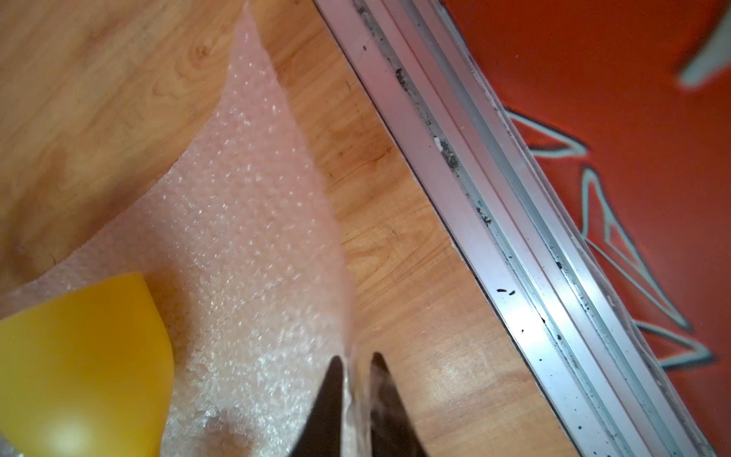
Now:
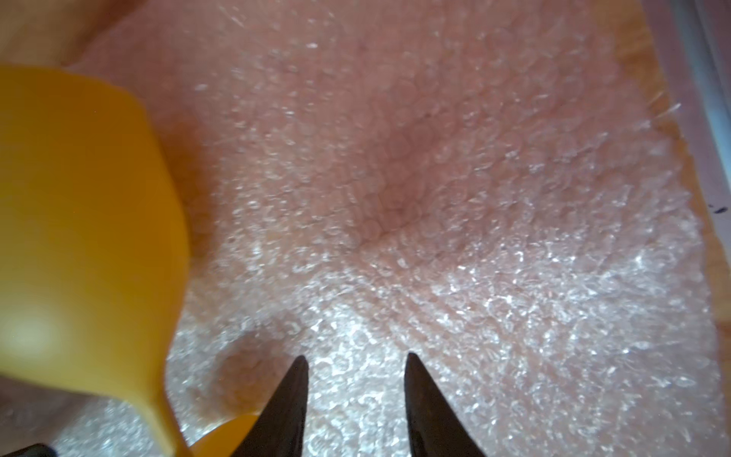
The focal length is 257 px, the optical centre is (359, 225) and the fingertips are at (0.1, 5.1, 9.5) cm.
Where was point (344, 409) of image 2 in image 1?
out of view
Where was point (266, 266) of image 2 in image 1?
[219, 369]
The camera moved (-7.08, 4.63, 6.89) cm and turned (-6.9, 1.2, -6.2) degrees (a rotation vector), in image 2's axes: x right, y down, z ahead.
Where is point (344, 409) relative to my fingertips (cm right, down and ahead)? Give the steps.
Match in image 1: out of view, so can't triangulate
Depth by eye ≈ 14.5 cm
Right of the camera ≈ -0.8 cm
Down from the camera ≈ 9.7 cm
From the fingertips = (right, down, depth) − fingertips = (-0.8, 9.7, 14.5) − (0.1, 5.1, 9.5) = (-0.9, 4.6, 5.0) cm
If I closed now, would that point be between the fingertips? no
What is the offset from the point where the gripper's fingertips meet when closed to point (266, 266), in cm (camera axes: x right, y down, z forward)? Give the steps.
Match in image 1: (219, 369)
Lens distortion: small
Corrected for the turn = (219, 369) rotated by (6.9, -1.2, 6.2) degrees = (207, 317)
Disparity in x = 207 − 266 = -59 px
Pixels from centre = 207 − 359 = -152 px
Depth = (focal length × move right − pixels from centre × move ahead) ÷ disparity = (257 × (-7.08) − (-152) × 6.89) ÷ (-59) = (-1819.56 − (-1047.28)) ÷ (-59) = -772.28 ÷ (-59) = 13.1 cm
Right of the camera = (x − centre x) × depth ÷ focal length = (266 − 359) × 13.1 ÷ 257 = -4.7 cm
Down from the camera = (y − centre y) × depth ÷ focal length = (266 − 225) × 13.1 ÷ 257 = 2.1 cm
From the fingertips = (right, down, depth) − fingertips = (-4.7, 2.1, 13.1) − (0.1, 5.1, 9.5) = (-4.8, -3.0, 3.6) cm
If I closed now, would that point be between the fingertips? no
